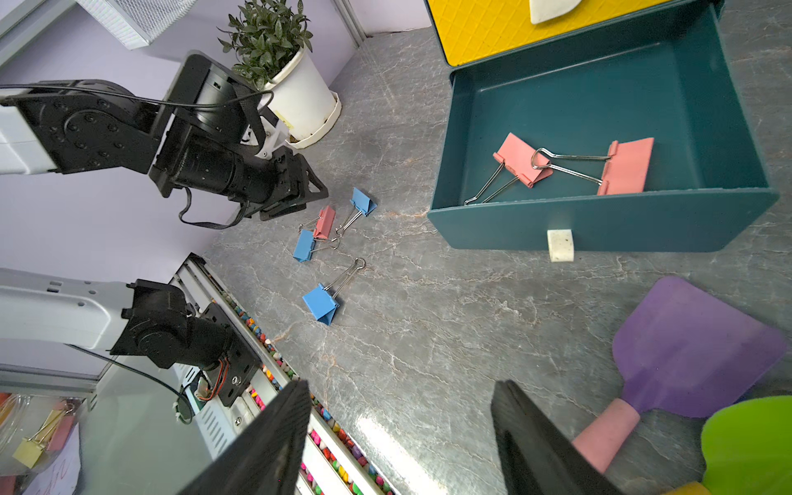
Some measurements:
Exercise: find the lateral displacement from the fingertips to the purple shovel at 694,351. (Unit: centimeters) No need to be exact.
Right 22 centimetres

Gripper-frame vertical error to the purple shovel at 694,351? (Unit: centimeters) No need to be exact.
Down 7 centimetres

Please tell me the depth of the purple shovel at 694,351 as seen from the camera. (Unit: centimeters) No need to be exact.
21 centimetres

